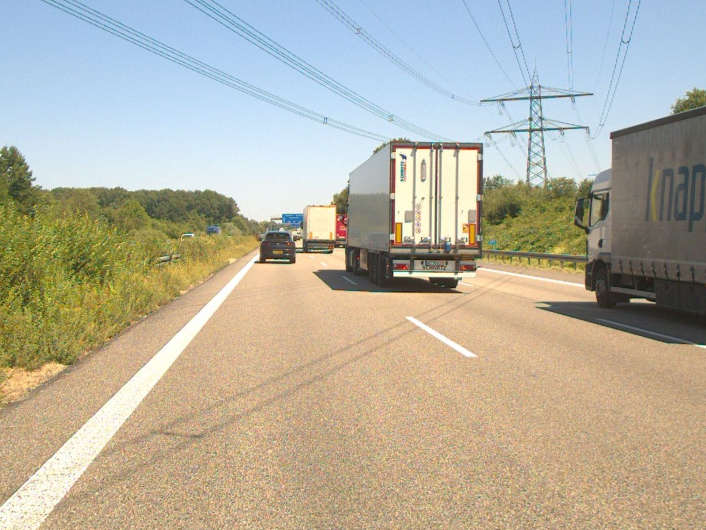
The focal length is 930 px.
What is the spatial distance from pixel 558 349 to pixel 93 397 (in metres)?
6.91

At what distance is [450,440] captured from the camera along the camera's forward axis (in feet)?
23.0

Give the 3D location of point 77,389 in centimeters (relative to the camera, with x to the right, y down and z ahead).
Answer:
(-269, 116, 901)

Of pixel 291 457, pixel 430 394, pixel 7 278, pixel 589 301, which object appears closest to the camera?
pixel 291 457

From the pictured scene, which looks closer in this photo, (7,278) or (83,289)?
(7,278)

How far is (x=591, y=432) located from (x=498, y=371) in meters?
3.38

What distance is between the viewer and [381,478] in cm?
596

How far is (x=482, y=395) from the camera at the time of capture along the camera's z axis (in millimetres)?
9159

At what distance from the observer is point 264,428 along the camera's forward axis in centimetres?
734

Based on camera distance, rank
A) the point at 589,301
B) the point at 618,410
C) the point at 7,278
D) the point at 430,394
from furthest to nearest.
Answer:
the point at 589,301 > the point at 7,278 > the point at 430,394 > the point at 618,410

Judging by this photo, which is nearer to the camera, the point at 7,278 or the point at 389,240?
the point at 7,278

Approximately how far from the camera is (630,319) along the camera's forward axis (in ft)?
59.6

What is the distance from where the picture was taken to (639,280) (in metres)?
19.8

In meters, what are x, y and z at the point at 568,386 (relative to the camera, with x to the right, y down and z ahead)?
(2.22, 1.19, 9.83)

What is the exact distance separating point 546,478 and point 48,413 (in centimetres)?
425

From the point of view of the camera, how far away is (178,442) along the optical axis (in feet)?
22.4

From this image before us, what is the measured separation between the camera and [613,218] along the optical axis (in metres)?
21.2

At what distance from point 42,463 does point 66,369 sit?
451cm

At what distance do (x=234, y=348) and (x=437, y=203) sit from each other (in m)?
13.2

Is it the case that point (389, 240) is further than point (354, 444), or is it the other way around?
point (389, 240)

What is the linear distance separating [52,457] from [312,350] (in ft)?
20.7

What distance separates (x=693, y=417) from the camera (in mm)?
8288

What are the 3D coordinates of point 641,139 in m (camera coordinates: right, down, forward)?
(5.81, -2.41, 19.09)
